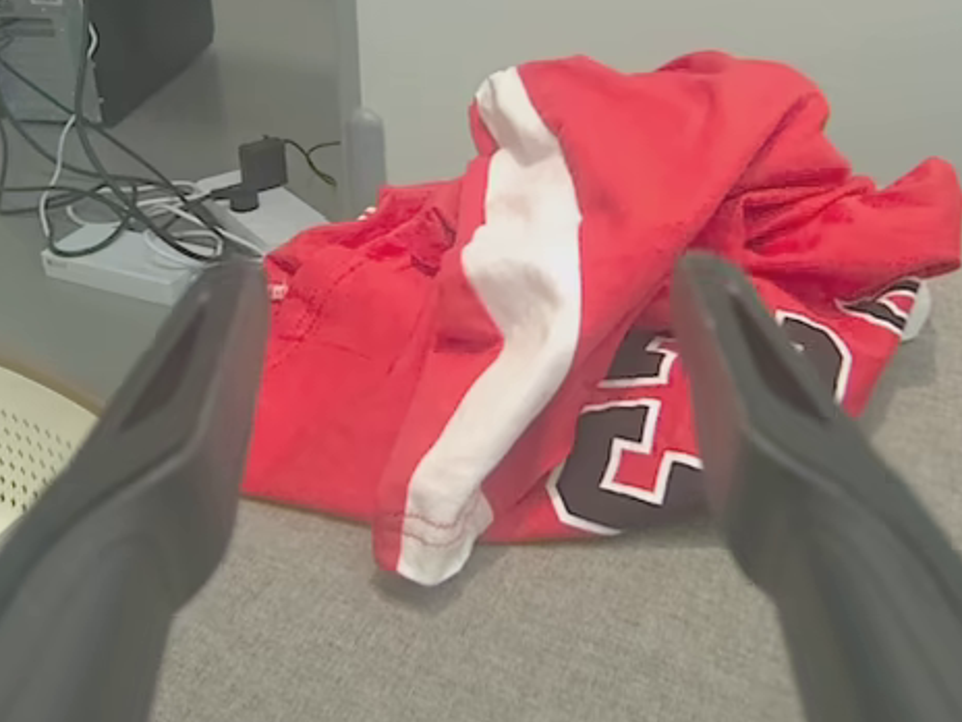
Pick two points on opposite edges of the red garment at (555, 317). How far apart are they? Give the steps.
Real size ~ 21.6 cm
Edge pixels: (271, 499), (829, 143)
Apparent size = sqrt((829 - 271)**2 + (499 - 143)**2) = 662 px
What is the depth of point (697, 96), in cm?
35.7
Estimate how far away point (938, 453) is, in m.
0.308
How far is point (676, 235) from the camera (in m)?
0.293
